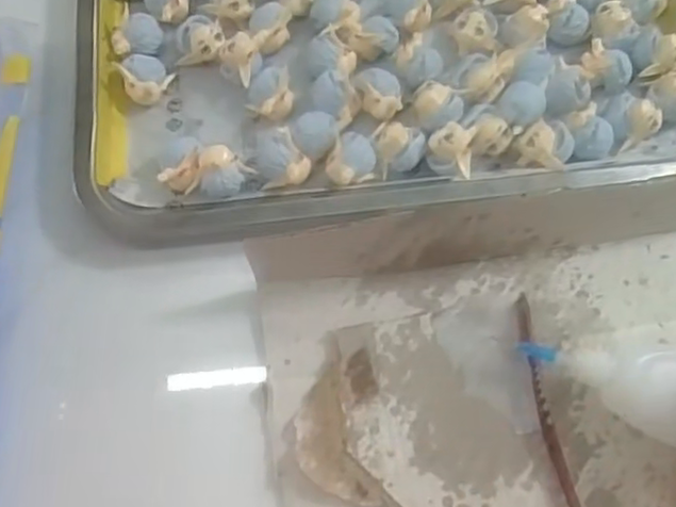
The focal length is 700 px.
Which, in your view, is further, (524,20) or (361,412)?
(524,20)

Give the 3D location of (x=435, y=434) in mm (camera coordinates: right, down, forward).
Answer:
(46, 83, 335)

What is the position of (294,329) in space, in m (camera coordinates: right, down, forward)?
(-0.021, 0.036, 0.349)

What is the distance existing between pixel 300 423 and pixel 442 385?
70 mm

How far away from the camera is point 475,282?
0.354 metres

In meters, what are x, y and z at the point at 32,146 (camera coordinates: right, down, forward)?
(-0.170, -0.060, 0.384)

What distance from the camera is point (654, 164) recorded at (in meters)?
0.350

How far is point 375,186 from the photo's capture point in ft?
1.199

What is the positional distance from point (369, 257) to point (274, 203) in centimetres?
5.9

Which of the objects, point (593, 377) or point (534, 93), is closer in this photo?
point (593, 377)

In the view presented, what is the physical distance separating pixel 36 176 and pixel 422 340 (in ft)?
0.741

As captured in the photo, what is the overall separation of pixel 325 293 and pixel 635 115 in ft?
0.614

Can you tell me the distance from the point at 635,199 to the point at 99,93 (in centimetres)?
28.4

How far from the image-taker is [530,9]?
0.372 meters

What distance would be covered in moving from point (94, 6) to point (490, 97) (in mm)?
231

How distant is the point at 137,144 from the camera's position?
38.1cm

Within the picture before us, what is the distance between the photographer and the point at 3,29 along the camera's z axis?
0.366 meters

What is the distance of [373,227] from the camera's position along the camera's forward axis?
0.319 m

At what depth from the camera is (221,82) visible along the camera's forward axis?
385 millimetres

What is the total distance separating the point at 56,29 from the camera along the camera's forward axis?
16.13 inches
